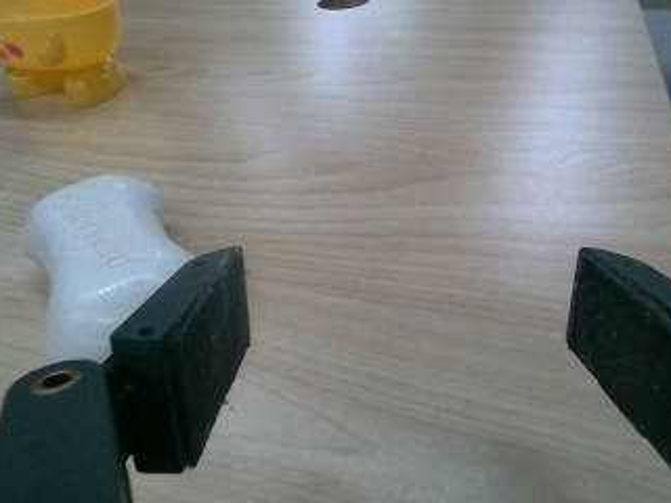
the surface at [248, 265] distance to camera: 182 millimeters
the surface at [384, 353] z-depth: 142 millimeters
camera range to the surface at [252, 219]: 203 millimeters
the surface at [418, 24] z-depth: 358 millimeters
the surface at [365, 374] distance to camera: 138 millimeters
